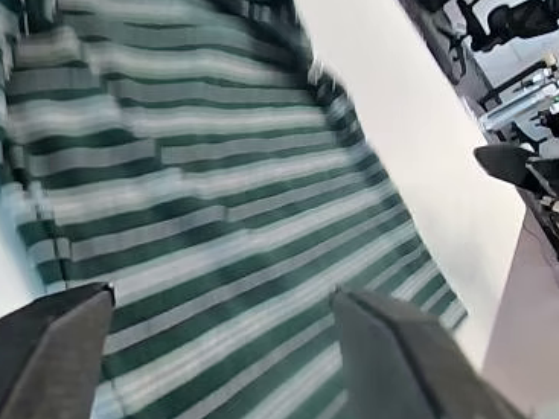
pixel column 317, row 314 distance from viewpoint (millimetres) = 271
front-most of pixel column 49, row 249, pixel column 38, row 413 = pixel column 38, row 413
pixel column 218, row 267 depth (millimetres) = 224
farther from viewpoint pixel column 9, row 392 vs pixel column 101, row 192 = pixel column 101, row 192
